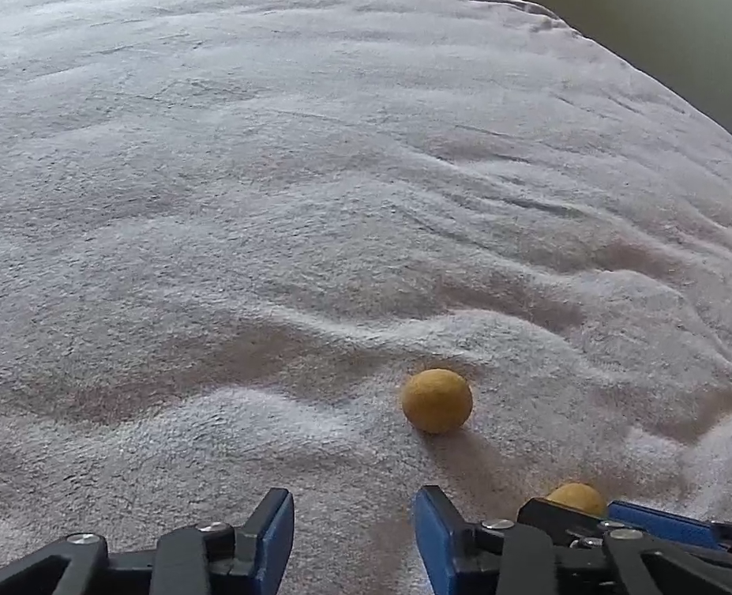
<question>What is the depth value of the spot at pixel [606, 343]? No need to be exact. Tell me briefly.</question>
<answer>I'd say 0.29 meters.</answer>
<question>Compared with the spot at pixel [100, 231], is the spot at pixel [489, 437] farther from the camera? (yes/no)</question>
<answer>no</answer>
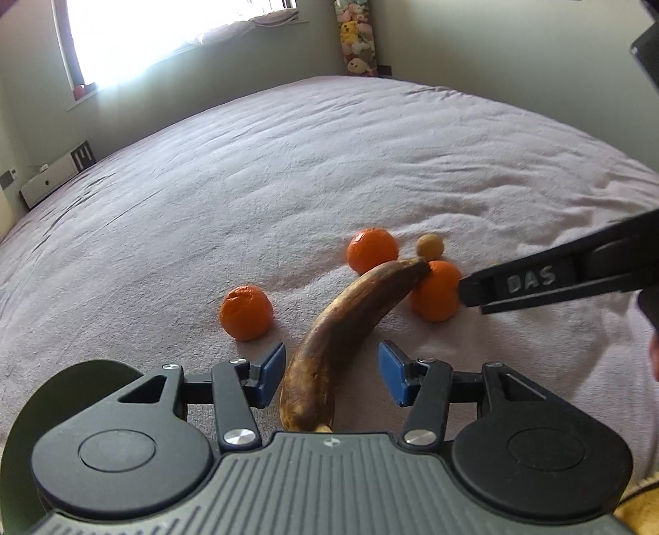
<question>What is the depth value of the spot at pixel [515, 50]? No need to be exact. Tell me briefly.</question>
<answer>I'd say 1.04 meters.</answer>
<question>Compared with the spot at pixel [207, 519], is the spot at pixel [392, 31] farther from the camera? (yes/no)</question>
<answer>yes</answer>
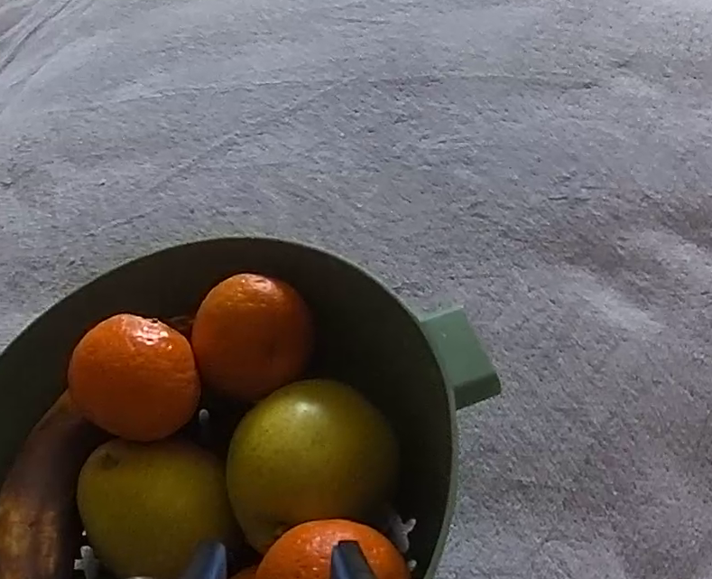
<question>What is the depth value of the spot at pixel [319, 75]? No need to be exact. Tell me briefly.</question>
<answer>I'd say 0.43 meters.</answer>
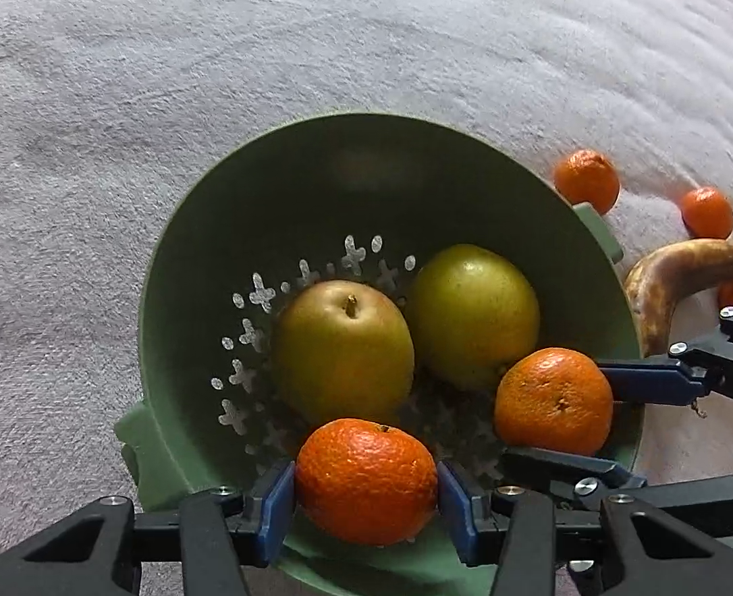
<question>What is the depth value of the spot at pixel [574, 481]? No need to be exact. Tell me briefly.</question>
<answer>I'd say 0.14 meters.</answer>
